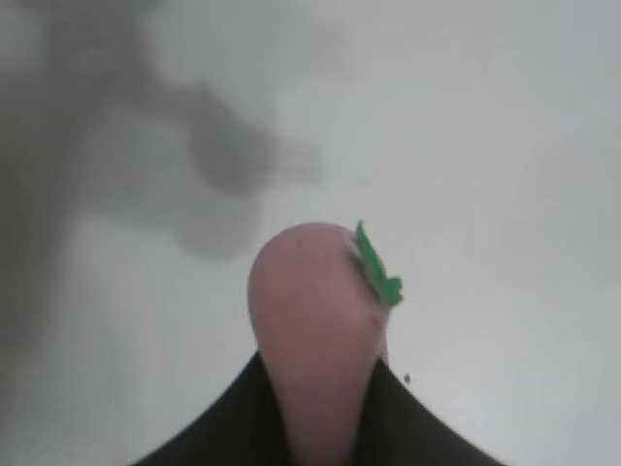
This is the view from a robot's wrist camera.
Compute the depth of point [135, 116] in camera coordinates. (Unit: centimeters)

28.2

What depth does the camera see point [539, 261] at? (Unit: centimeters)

28.4

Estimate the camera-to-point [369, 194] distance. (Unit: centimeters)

28.3

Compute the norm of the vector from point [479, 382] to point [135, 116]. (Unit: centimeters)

24.4

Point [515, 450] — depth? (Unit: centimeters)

27.7

